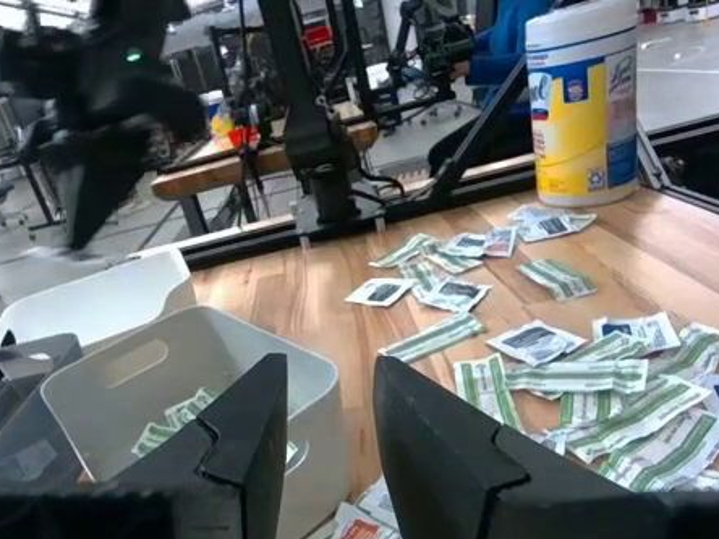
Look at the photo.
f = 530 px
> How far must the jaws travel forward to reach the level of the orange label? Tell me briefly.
13.0 cm forward.
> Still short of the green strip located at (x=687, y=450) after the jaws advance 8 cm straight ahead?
yes
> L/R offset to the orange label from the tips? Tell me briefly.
Maybe 2.8 cm to the right.
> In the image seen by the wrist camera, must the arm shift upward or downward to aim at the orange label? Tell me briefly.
The answer is down.
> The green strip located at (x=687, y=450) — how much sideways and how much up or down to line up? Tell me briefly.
20.4 cm to the right and 11.8 cm down should do it.
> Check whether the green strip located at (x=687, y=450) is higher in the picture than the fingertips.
No.
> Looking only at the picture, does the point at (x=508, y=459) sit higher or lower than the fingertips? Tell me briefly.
The point at (x=508, y=459) is lower in the picture.
